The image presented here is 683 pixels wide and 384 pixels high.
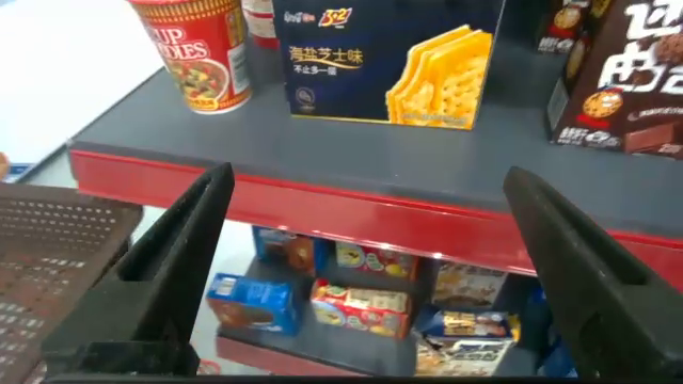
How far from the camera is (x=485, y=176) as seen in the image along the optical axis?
25.5cm

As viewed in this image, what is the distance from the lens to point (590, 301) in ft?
0.259

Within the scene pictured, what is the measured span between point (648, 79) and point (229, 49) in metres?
0.309

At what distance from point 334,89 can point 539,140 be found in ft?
0.563

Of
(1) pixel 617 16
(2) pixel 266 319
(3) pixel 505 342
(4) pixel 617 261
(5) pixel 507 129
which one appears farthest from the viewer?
(2) pixel 266 319

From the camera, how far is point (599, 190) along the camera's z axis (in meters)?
0.242

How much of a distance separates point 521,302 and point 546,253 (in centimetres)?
61.9

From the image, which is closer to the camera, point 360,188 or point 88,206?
point 360,188

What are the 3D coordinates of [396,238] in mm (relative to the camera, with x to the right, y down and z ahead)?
(40, 32, 257)

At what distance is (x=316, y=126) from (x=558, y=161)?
0.195 metres

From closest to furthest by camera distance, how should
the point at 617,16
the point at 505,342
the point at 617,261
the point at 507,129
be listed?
the point at 617,261
the point at 617,16
the point at 507,129
the point at 505,342

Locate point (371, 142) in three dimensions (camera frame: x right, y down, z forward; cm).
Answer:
(2.5, -4.3, 28.8)

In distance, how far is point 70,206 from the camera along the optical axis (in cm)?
33.1

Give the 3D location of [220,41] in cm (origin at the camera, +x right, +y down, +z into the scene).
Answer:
(-10.1, -12.8, 29.0)

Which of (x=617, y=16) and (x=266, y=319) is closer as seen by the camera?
(x=617, y=16)

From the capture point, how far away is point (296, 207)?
0.270 metres

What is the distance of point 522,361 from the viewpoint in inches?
22.29

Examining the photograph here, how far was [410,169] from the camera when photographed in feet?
0.864

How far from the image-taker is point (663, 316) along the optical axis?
0.220ft

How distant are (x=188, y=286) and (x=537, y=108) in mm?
327

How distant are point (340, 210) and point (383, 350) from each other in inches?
16.00

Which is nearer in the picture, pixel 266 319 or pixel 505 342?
pixel 505 342

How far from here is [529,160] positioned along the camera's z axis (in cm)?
26.5
